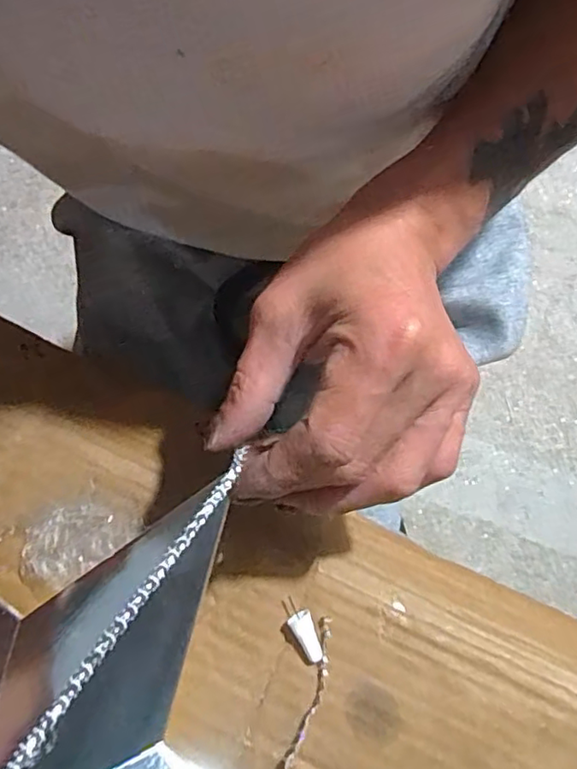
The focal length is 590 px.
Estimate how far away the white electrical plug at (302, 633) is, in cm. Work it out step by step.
Edge pixels: (291, 609), (318, 666)
Real span ≈ 3.1 cm
Apparent span = √((318 − 291)² + (666 − 609)²) = 63 px
Distance = focal length × real span ÷ apparent span = 590 × 3.1 ÷ 63 = 29.0 cm
